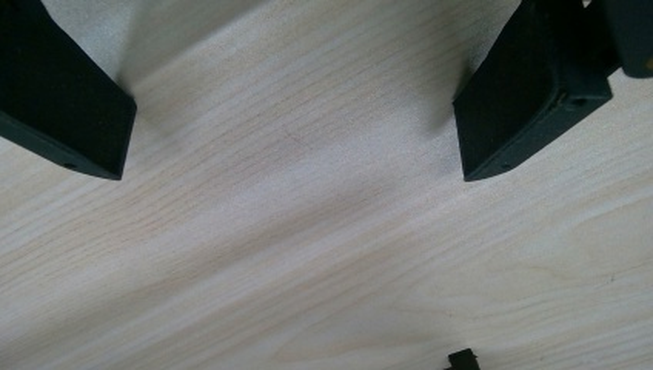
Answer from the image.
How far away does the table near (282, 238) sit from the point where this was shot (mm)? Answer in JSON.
{"result_mm": 118}
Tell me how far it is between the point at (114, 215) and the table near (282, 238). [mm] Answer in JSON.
{"result_mm": 58}
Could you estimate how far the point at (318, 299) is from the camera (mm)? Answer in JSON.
{"result_mm": 130}
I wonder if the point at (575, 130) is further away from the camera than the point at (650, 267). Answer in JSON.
{"result": false}
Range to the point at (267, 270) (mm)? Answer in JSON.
{"result_mm": 124}
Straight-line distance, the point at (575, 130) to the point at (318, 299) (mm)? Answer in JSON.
{"result_mm": 105}
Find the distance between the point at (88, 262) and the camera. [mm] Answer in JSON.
{"result_mm": 121}
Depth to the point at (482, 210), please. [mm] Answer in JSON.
{"result_mm": 114}
